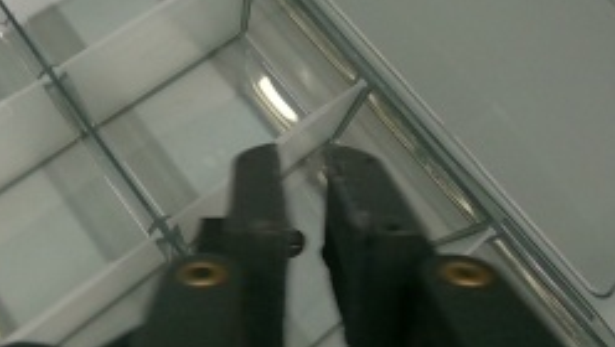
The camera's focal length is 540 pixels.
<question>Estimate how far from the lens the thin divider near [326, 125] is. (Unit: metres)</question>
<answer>0.15m</answer>
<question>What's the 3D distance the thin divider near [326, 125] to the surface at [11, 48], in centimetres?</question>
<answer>11cm</answer>
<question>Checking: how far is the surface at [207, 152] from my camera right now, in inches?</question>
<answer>7in</answer>
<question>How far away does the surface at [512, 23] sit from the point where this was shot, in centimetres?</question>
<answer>20cm</answer>
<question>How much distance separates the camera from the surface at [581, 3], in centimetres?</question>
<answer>21cm</answer>
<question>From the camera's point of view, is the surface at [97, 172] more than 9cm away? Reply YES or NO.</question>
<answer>YES</answer>
